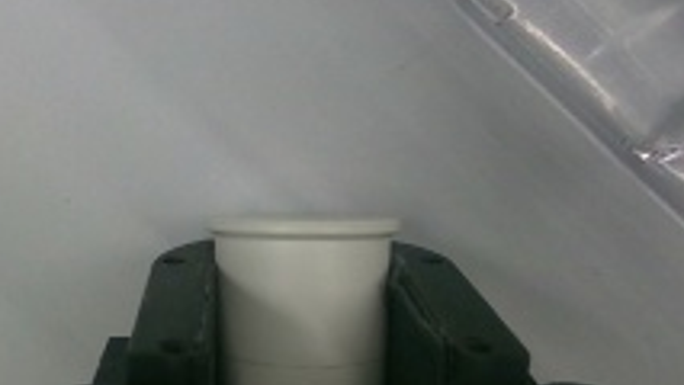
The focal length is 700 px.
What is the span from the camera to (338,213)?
4.46 inches

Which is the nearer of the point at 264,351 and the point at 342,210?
the point at 264,351

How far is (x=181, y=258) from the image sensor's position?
0.095 meters

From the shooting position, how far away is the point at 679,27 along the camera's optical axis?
0.387 ft

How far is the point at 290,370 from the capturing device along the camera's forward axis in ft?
0.250

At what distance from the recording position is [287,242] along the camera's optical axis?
77mm

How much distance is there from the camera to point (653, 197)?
0.118 metres

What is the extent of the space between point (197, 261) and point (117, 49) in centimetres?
4.3

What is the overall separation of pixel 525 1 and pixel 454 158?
0.085 ft

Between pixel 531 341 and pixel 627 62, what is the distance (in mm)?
46

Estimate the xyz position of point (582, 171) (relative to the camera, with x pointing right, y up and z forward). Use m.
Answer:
(0.037, 0.003, 0.117)

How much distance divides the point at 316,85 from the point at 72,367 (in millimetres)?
61

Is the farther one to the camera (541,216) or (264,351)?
(541,216)

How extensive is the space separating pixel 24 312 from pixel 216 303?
4.5 centimetres

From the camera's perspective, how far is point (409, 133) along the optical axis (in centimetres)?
11.4

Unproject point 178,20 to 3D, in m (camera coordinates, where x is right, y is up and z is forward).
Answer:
(-0.026, 0.027, 0.111)

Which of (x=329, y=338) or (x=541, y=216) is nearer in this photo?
(x=329, y=338)

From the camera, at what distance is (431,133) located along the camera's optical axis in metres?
0.115

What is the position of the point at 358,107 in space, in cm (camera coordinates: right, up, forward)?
(0.2, 1.3, 11.4)

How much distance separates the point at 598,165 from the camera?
117mm

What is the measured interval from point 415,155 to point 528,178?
0.71 inches
